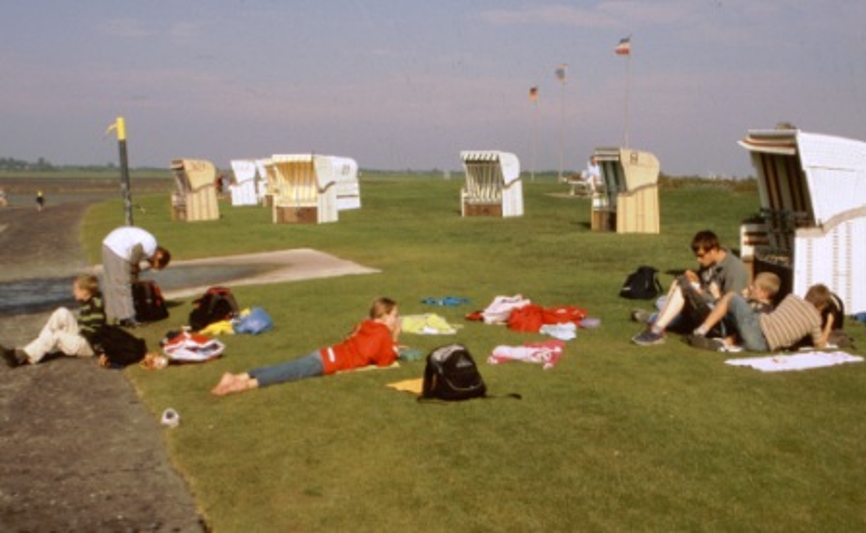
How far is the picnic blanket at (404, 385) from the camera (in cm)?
852.3
